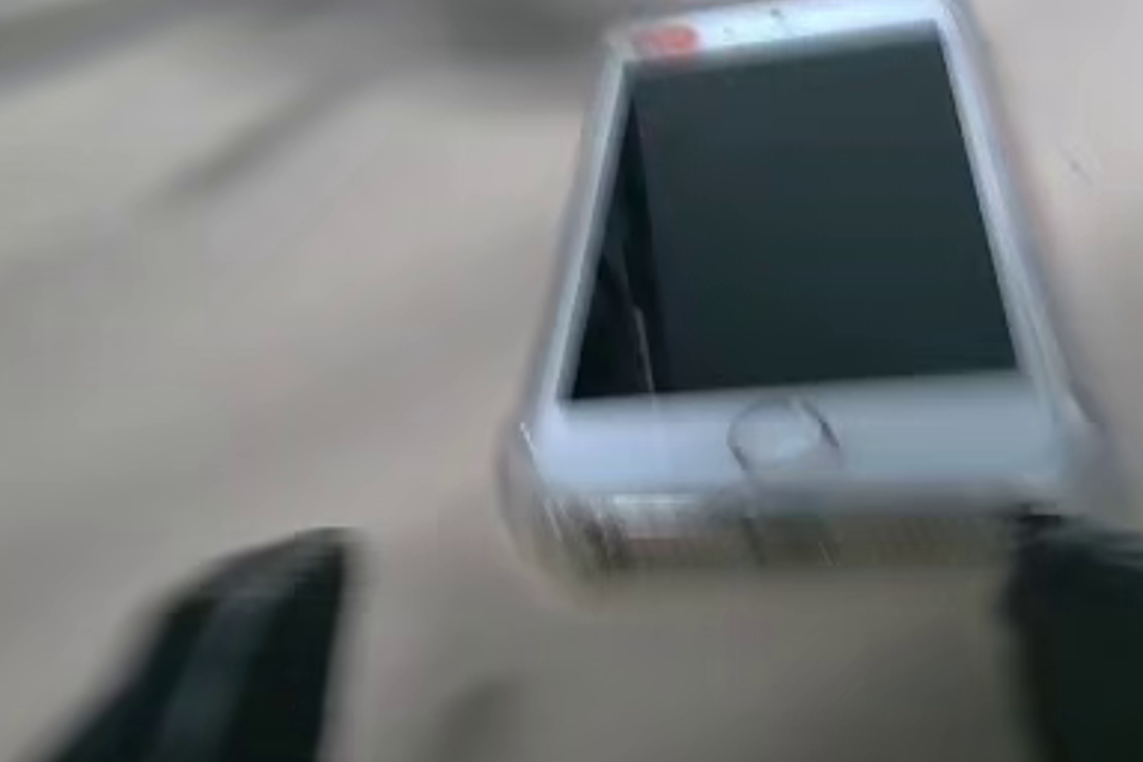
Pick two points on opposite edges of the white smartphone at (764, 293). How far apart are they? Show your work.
Real size ≈ 5.8 cm
Edge pixels: (545, 335), (1031, 244)
Size in the image = √((1031 − 545)² + (335 − 244)²) = 494 px
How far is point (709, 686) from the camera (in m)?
0.104
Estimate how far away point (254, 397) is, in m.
0.150
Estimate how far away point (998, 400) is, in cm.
11.8
